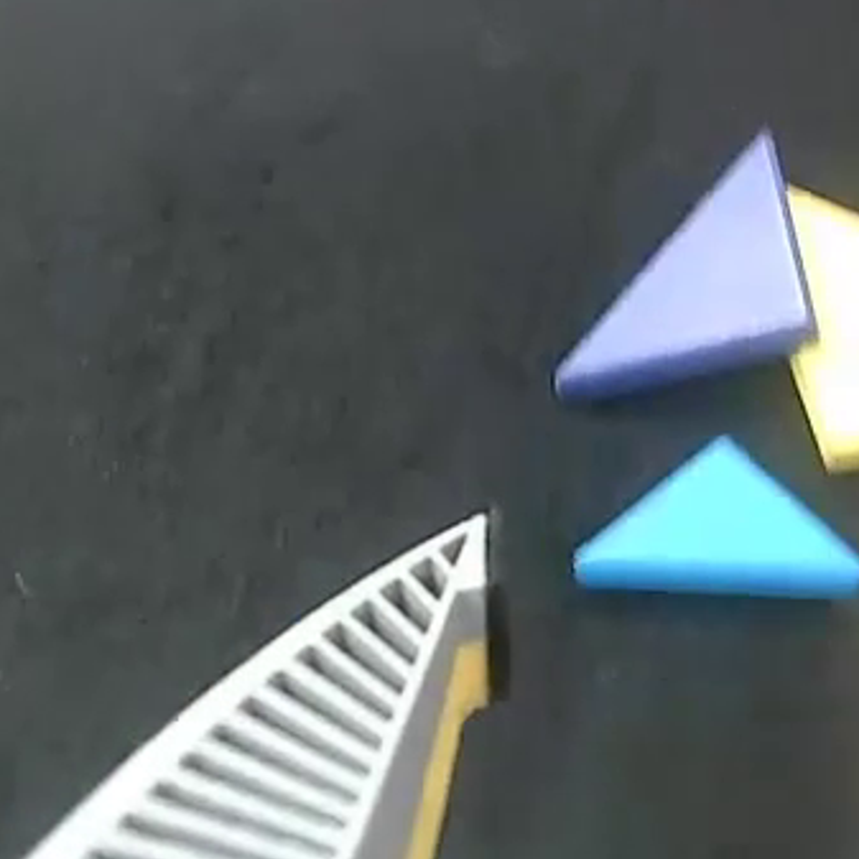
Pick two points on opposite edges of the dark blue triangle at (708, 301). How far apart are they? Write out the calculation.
Real size ≈ 3.1 cm
Edge pixels: (653, 253), (776, 360)
Apparent size = √((776 - 653)² + (360 - 253)²) = 163 px
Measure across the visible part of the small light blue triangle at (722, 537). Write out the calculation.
Real size ≈ 2.6 cm
Edge pixels: (720, 592), (726, 439)
Apparent size = √((726 - 720)² + (592 - 439)²) = 153 px
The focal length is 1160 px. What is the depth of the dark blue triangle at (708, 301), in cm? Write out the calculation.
Depth = focal length · real size / apparent size = 1160 · 3.1 / 163 = 22.1 cm
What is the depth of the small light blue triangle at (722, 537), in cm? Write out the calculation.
Depth = focal length · real size / apparent size = 1160 · 2.6 / 153 = 19.7 cm
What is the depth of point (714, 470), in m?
0.20
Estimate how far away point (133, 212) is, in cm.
25.3
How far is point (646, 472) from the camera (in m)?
0.21
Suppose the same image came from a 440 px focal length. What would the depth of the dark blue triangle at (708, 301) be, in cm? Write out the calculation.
Depth = focal length · real size / apparent size = 440 · 3.1 / 163 = 8.4 cm
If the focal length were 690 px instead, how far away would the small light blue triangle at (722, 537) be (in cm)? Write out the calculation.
Depth = focal length · real size / apparent size = 690 · 2.6 / 153 = 11.7 cm
